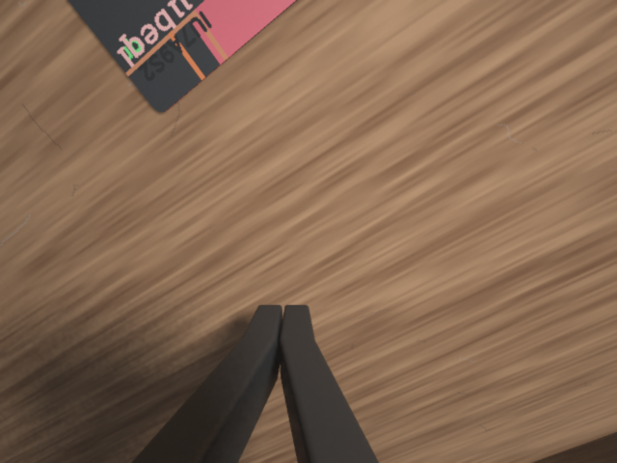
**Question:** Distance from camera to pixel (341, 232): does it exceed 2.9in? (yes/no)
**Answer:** Yes

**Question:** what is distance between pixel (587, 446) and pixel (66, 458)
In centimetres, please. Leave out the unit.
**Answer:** 154.5

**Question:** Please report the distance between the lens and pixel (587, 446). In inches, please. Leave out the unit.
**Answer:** 44.1

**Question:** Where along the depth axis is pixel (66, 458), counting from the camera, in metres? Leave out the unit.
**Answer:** 0.159

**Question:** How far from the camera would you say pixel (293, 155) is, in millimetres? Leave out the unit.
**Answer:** 109

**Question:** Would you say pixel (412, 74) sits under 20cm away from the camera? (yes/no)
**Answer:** Yes

